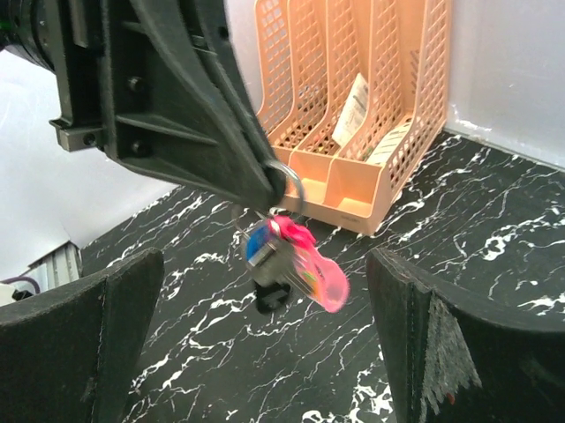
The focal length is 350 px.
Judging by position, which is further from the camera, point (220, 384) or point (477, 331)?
point (220, 384)

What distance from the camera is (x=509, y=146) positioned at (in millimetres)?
573

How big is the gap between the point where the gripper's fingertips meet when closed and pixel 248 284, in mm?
398

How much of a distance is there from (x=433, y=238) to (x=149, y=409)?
445mm

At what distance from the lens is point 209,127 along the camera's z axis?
0.15 meters

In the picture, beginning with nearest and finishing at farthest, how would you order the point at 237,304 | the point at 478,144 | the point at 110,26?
the point at 110,26 → the point at 237,304 → the point at 478,144

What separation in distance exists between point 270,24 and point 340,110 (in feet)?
0.73

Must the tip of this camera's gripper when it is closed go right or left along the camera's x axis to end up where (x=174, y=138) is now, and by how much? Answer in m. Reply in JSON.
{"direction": "left", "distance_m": 0.043}

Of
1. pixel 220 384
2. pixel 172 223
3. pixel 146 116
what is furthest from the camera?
pixel 172 223

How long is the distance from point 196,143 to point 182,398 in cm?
39.9

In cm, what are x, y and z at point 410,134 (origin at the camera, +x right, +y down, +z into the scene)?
(20.0, -12.7, 54.5)

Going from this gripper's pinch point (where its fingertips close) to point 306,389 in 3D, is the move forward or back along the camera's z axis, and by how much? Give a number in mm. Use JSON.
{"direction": "forward", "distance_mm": 252}

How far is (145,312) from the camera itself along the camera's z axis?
0.13 metres

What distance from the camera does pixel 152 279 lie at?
0.13m

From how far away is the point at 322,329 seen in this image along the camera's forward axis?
0.45 metres

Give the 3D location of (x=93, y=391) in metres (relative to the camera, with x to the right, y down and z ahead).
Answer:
(-0.050, 0.047, 0.091)

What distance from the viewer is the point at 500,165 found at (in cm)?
55.0

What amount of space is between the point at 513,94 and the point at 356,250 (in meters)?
0.35

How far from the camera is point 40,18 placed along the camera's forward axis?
16.4 cm

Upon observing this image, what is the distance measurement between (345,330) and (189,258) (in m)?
0.31

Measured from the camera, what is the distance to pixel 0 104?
58.6 cm

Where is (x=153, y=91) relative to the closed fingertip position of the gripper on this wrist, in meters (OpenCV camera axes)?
(-0.051, -0.073, 0.008)

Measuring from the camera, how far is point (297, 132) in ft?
2.35

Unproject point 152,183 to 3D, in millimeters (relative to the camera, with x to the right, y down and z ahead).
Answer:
(-295, -70, 782)

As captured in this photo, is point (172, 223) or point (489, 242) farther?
point (172, 223)

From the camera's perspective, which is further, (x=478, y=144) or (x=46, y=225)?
(x=46, y=225)

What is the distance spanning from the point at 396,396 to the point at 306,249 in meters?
0.07
